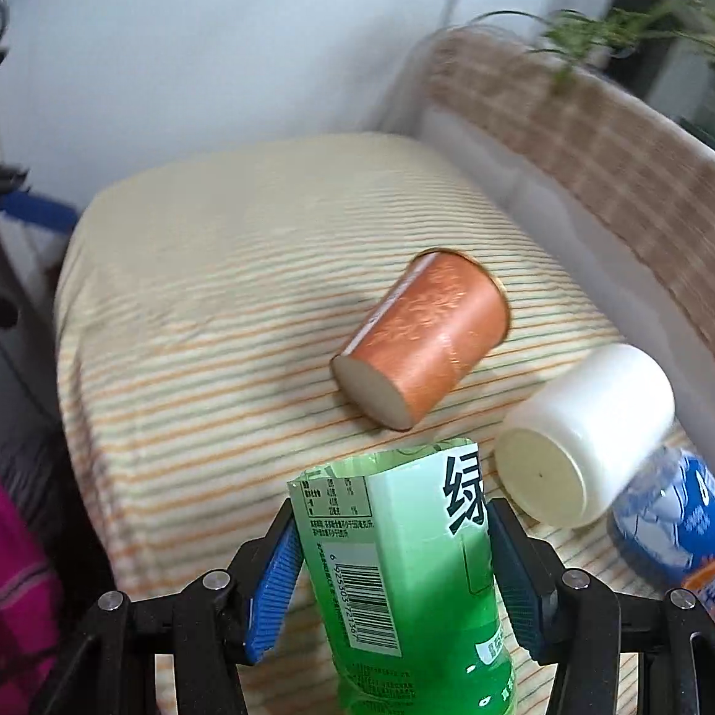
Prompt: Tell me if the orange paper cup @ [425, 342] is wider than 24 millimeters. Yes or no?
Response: Yes

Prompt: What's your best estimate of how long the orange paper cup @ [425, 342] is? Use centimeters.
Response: I'd guess 9.9 centimeters.

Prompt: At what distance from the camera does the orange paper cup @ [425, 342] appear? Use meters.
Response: It's 0.169 meters away.

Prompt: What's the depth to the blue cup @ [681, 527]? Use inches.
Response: 6.0 inches.

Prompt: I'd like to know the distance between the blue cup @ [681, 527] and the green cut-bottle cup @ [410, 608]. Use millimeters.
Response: I get 162 millimeters.

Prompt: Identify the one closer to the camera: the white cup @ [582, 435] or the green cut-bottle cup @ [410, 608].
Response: I'd say the green cut-bottle cup.

